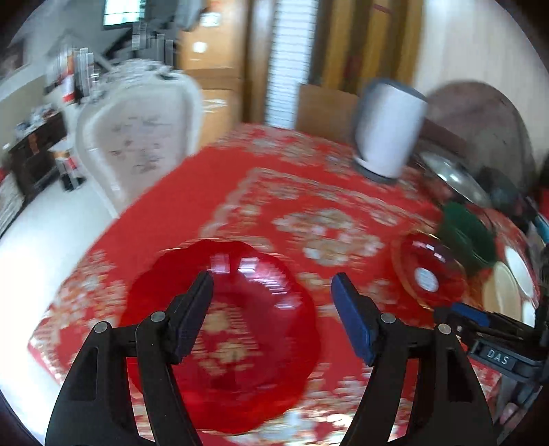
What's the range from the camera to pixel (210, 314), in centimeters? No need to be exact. It's roughly 21 cm from the lens.
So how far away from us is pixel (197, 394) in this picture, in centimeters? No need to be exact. Depth: 15 cm.
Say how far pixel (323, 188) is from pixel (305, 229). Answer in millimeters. About 126 mm.
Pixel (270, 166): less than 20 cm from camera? no
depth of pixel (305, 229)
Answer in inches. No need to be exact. Around 13 in.
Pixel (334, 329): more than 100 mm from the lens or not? yes
